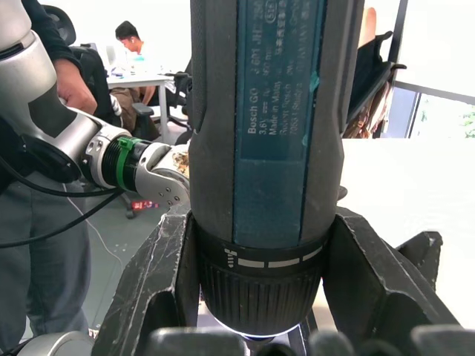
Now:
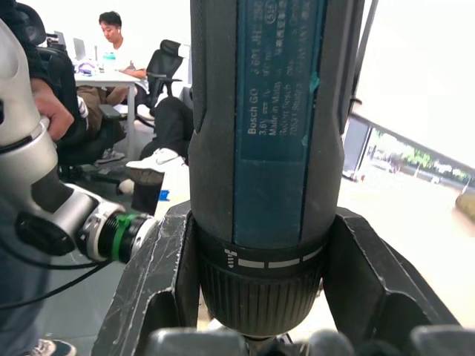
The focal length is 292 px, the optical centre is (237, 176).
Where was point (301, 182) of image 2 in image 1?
on the gripper
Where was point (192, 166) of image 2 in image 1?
on the gripper
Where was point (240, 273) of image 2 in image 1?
on the gripper
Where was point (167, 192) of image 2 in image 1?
hidden
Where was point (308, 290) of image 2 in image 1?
on the gripper
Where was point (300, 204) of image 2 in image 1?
on the gripper
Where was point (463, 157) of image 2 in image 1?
out of view
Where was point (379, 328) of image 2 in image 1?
on the gripper
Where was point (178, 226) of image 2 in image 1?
on the gripper
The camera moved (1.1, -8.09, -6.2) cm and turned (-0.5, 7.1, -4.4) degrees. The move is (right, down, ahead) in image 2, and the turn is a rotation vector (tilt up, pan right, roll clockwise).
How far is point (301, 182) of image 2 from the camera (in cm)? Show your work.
Same point in image 1: it moves with the camera, so can't triangulate
Depth by eye ~ 6.2 cm
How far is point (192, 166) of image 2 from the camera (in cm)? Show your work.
Same point in image 1: it moves with the camera, so can't triangulate
Depth by eye ~ 7.0 cm
